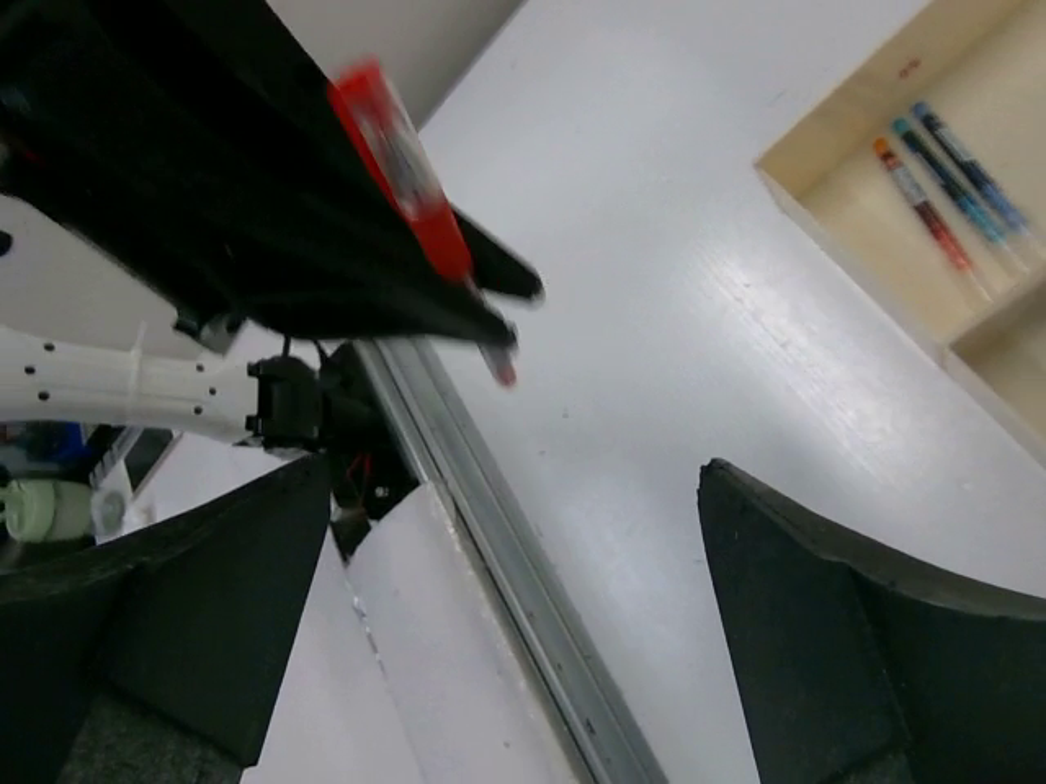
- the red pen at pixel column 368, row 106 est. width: 0.5 inches.
